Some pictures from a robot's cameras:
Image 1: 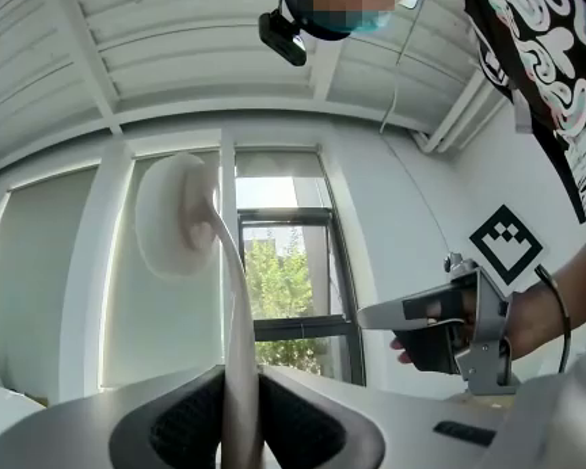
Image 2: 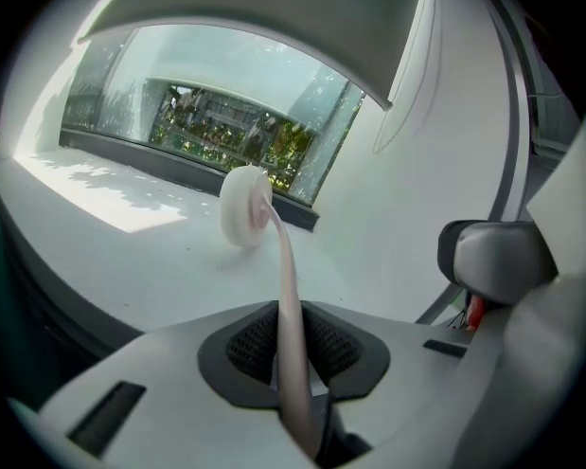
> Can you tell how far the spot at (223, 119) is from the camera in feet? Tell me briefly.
Around 1.3 feet.
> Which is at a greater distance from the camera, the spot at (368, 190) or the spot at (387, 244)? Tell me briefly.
Probably the spot at (368, 190).
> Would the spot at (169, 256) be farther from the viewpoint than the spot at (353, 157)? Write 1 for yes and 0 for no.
0
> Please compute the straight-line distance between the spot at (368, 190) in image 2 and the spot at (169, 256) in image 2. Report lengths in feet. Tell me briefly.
Roughly 1.0 feet in a straight line.
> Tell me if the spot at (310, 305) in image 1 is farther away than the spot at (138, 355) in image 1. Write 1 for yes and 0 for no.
1
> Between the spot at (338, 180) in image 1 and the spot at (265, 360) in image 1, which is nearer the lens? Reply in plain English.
The spot at (265, 360) in image 1, by the look of it.
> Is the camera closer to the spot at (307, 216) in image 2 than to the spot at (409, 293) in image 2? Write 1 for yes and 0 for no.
0
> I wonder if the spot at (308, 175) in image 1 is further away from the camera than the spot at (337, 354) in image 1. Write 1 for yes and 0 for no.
1
